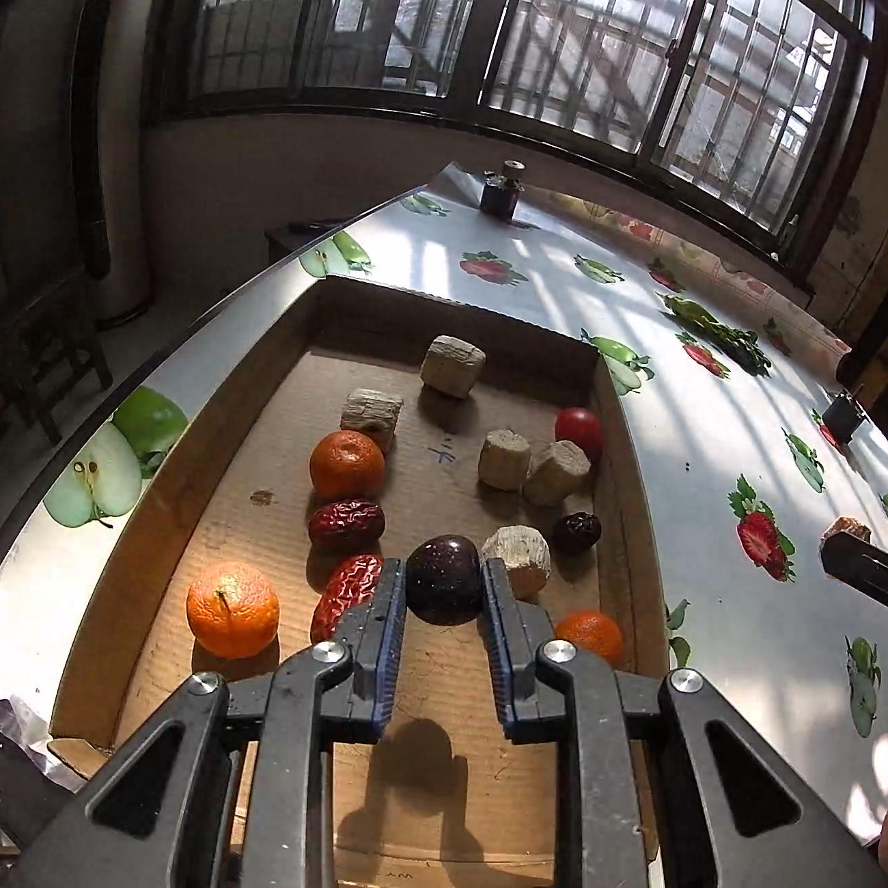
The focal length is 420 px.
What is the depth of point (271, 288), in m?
0.261
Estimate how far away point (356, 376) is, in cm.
24.8
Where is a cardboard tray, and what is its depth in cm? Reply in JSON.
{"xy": [443, 802], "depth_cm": 11.3}
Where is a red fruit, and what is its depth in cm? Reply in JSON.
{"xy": [576, 427], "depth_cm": 22.7}
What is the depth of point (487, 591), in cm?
10.3
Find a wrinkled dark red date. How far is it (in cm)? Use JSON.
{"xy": [348, 522], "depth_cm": 16.1}
